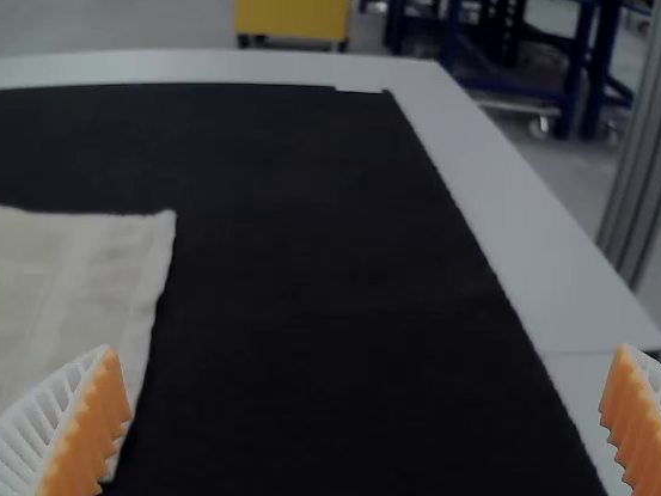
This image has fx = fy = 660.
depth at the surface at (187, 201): 22.6 inches.
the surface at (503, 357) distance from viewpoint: 16.5 inches.
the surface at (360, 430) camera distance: 13.9 inches.
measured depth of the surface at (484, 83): 131.2 inches.
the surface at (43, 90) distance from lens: 33.0 inches.
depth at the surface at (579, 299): 19.5 inches.
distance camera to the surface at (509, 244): 22.2 inches.
